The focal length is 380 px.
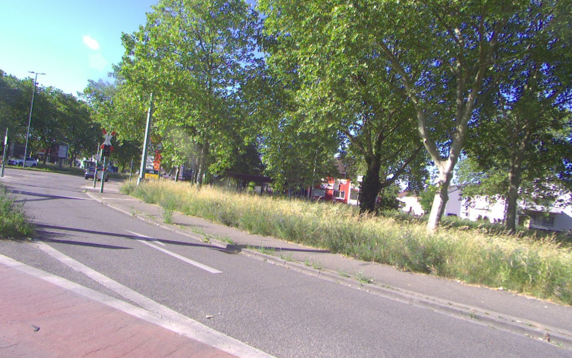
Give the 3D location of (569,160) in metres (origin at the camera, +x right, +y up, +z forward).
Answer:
(21.07, 1.29, 29.38)

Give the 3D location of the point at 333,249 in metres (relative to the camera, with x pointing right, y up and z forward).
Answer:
(1.32, -1.92, 10.78)

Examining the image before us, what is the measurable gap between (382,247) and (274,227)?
3912mm

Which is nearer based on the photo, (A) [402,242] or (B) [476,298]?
(B) [476,298]

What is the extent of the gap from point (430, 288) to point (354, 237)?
3.28 metres

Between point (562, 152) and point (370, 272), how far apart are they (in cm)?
2516

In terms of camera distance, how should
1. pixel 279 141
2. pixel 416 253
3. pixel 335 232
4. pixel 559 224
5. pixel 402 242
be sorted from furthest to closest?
1. pixel 559 224
2. pixel 279 141
3. pixel 335 232
4. pixel 402 242
5. pixel 416 253

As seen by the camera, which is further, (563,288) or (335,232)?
(335,232)

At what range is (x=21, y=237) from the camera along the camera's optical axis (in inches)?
291

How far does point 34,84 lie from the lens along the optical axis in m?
77.8

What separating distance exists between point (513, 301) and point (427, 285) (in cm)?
149

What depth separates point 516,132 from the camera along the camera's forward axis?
25784mm

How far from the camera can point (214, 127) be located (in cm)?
2654

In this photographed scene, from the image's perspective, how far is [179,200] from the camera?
1790 cm

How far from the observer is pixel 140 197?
21.3m

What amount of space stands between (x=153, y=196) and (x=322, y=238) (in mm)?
12172

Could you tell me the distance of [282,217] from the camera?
38.4 feet

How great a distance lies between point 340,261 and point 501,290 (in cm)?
348

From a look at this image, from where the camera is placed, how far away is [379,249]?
9.70 metres

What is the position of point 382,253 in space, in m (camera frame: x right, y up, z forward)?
(2.46, -1.84, 9.85)

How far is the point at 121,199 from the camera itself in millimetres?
21091

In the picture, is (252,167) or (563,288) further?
(252,167)

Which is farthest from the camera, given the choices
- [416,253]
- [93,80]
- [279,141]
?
[93,80]
